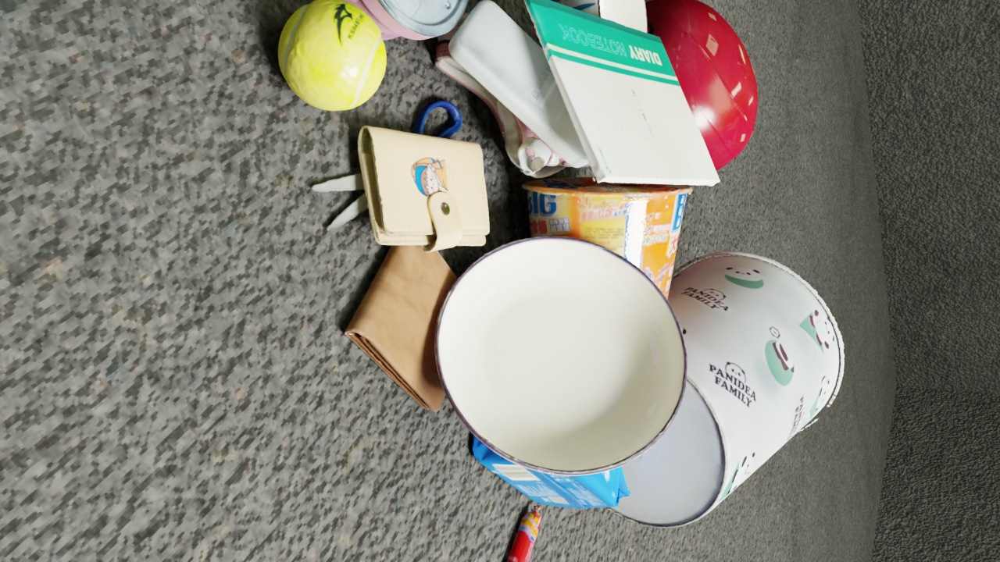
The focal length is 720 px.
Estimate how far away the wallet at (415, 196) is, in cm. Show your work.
Endpoints: (363, 188), (486, 188)
True size ≈ 9.0 cm
Size in pixels = 486 − 363 = 123 px
Distance from the camera = focal length × true size / size in pixels = 720 × 9.0 / 123 = 52.7 cm
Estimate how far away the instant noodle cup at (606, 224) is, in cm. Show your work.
Endpoints: (522, 187), (690, 188)
True size ≈ 15.4 cm
Size in pixels = √((690 − 522)² + (188 − 187)²) = 168 px
Distance from the camera = focal length × true size / size in pixels = 720 × 15.4 / 168 = 66.0 cm
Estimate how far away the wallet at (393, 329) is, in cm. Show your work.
Endpoints: (423, 247), (424, 407)
True size ≈ 12.0 cm
Size in pixels = √((424 − 423)² + (407 − 247)²) = 160 px
Distance from the camera = focal length × true size / size in pixels = 720 × 12.0 / 160 = 54.0 cm
